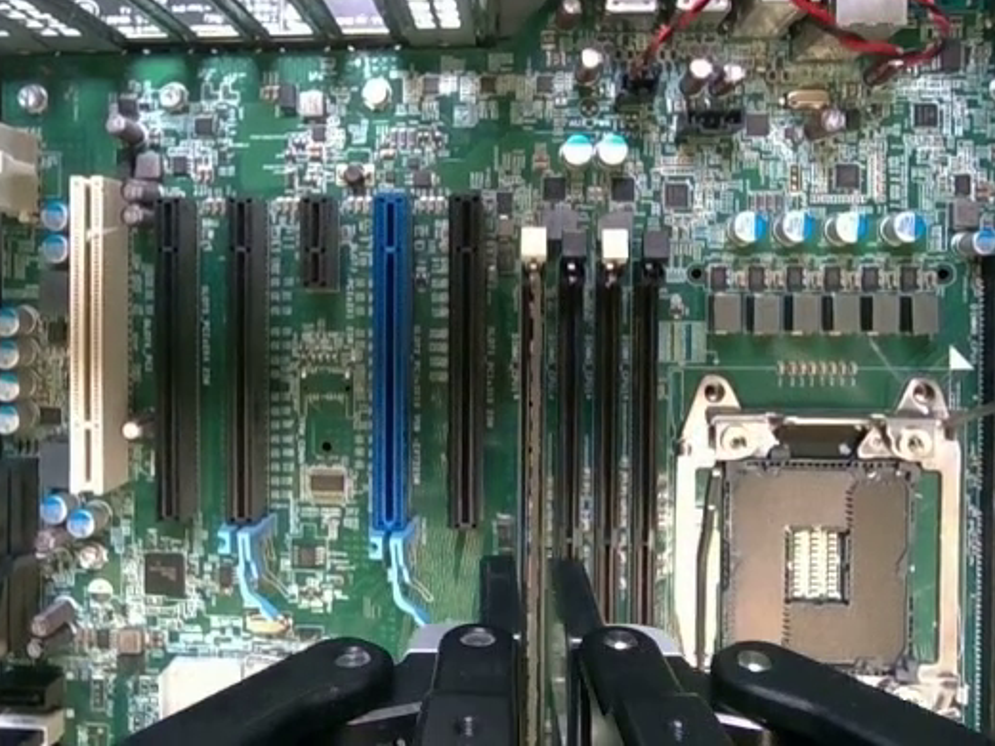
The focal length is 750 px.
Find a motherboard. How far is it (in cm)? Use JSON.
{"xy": [321, 155], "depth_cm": 21.3}
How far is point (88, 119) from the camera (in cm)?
21.6
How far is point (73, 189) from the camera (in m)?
0.201
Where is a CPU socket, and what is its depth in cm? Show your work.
Location: (814, 563)
Edges: (673, 542), (959, 547)
Size in pixels = √((959 - 673)² + (547 - 542)²) = 286 px
Physical size ≈ 7.8 cm
Depth = focal length · physical size / size in pixels = 750 · 7.8 / 286 = 20.5 cm
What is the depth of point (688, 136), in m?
0.207
